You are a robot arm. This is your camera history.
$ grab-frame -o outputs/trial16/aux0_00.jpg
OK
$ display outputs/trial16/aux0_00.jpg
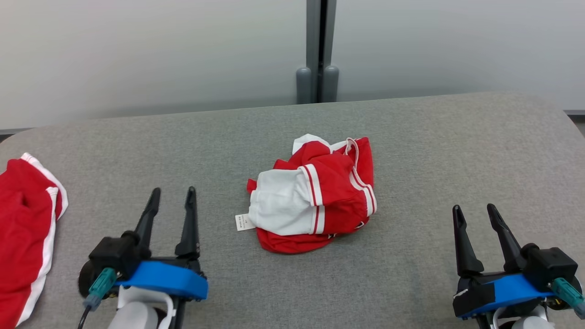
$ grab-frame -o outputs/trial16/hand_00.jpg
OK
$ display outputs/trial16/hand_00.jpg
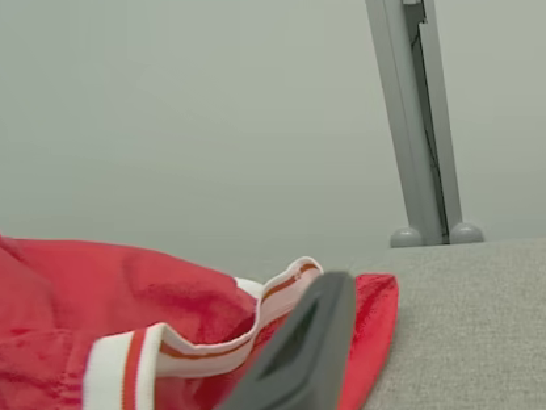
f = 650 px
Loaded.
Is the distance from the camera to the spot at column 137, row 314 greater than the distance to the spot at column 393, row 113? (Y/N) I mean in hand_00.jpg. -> N
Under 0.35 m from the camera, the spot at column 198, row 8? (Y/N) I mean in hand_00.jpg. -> N
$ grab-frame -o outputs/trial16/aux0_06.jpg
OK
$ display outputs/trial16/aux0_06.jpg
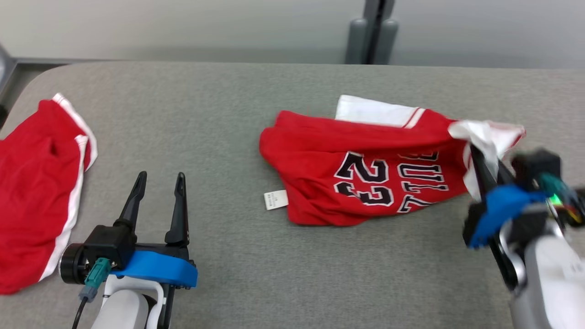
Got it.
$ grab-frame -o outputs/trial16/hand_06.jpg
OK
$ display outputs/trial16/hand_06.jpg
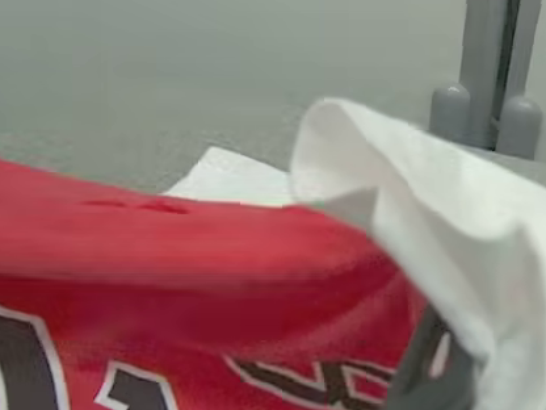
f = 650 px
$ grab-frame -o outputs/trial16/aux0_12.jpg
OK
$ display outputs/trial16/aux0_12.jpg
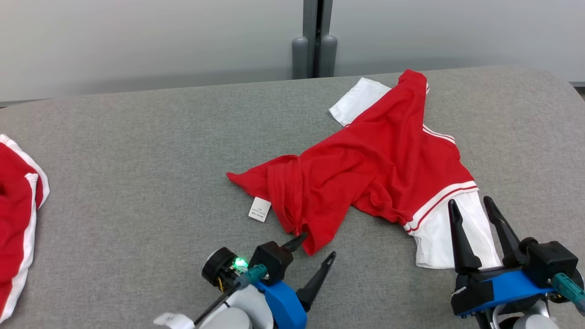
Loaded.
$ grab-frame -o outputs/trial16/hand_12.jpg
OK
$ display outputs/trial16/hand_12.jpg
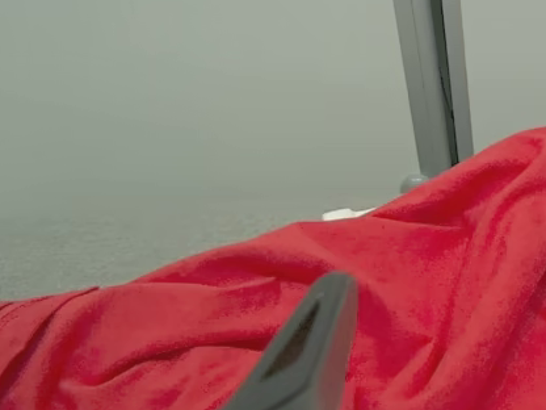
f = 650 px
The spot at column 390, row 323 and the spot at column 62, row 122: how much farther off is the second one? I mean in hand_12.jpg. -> 0.594 m
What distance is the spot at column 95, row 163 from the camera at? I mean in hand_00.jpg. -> 0.837 m
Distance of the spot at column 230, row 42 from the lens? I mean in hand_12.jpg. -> 0.723 m
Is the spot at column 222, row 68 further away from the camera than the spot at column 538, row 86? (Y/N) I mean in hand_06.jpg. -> Y
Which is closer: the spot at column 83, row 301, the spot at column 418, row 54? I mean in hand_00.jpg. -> The spot at column 83, row 301
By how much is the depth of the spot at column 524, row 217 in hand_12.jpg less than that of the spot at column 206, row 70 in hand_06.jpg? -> 0.444 m
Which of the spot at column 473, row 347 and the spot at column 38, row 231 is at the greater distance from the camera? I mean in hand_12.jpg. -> The spot at column 38, row 231
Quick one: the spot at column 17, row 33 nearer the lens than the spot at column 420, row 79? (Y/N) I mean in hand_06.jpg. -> N
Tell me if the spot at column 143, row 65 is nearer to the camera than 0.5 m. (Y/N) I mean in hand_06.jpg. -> N
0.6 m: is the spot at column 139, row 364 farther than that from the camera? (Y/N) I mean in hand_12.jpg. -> N
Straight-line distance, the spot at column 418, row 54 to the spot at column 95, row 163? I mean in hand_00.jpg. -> 0.394 m
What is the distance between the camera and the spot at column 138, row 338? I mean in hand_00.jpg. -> 0.204 m
